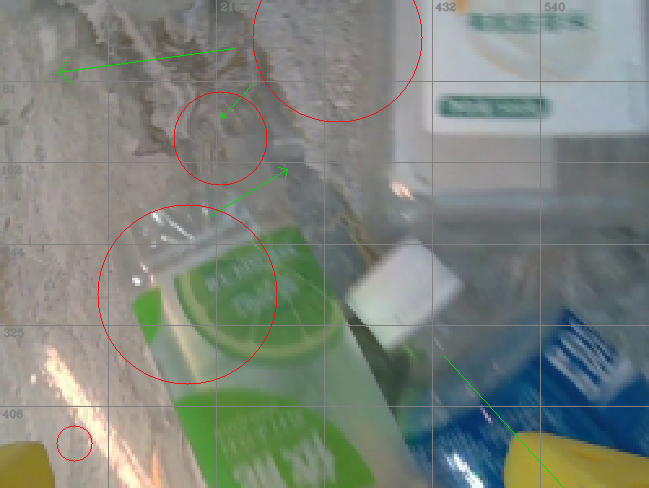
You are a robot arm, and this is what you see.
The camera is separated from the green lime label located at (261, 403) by 0.121 m.
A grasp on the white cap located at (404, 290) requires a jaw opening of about 0.028 m.
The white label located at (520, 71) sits 0.128 m from the camera.
